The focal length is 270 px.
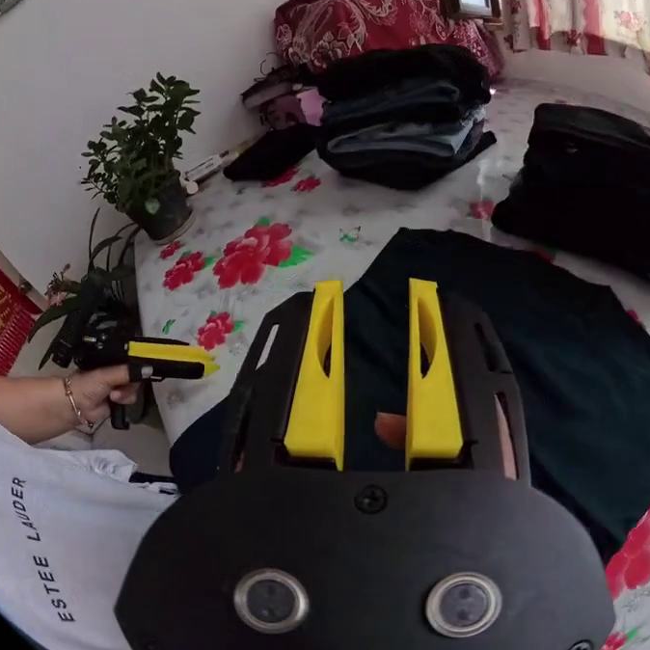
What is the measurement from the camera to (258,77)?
1004 millimetres

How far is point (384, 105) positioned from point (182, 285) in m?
0.679

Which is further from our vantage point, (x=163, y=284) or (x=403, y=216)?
(x=163, y=284)

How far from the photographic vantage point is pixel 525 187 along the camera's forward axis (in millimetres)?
374

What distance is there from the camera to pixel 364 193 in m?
0.670

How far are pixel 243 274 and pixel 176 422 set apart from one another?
356mm

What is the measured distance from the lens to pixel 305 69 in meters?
0.828

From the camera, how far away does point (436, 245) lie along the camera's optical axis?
0.460 meters

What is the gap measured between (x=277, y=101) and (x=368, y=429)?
4.273 ft

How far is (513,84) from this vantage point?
944 millimetres

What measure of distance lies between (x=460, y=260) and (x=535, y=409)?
277 millimetres

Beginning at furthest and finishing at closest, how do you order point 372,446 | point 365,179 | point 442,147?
point 365,179 > point 442,147 > point 372,446

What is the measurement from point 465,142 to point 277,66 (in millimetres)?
1192

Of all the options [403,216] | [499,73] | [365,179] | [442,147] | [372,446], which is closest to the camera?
[372,446]

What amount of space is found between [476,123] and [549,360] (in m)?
0.588

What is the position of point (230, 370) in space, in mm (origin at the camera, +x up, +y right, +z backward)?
(-85, -171, -480)

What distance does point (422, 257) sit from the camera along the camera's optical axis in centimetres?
45.7

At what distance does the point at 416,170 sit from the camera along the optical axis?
1.869 feet

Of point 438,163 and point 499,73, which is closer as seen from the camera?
point 438,163

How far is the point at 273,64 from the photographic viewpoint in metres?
0.982

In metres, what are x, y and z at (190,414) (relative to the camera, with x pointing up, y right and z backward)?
(-0.163, -0.243, -0.452)

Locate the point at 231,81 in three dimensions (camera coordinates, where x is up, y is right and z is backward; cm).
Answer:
(116.0, -50.8, -95.4)

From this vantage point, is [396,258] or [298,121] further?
[298,121]
